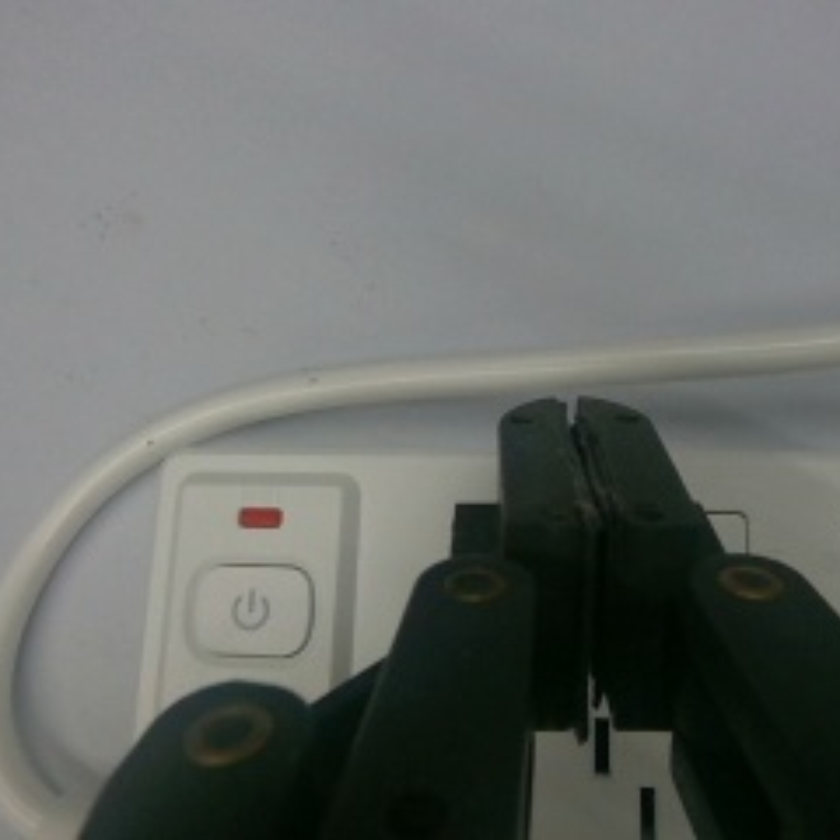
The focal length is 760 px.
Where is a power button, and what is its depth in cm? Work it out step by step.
Position in the image: (253, 600)
Endpoints: (194, 610), (313, 610)
Size in the image = 313 - 194 = 119 px
True size ≈ 1.8 cm
Distance from the camera = focal length * true size / size in the image = 760 * 1.8 / 119 = 11.5 cm
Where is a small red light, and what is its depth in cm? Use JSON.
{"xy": [260, 516], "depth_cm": 11.1}
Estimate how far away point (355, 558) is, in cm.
10.9
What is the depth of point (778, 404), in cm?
13.4
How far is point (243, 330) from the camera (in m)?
0.15
